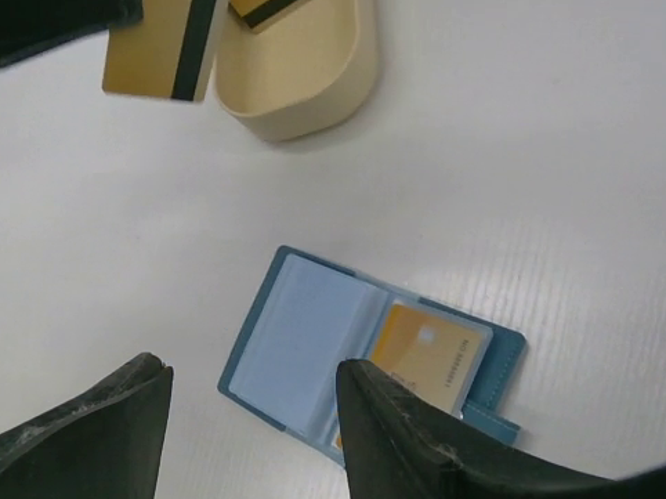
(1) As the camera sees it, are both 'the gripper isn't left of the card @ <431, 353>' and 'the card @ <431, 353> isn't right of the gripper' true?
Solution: No.
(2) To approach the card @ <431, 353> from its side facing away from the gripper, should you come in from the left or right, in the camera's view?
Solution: Right.
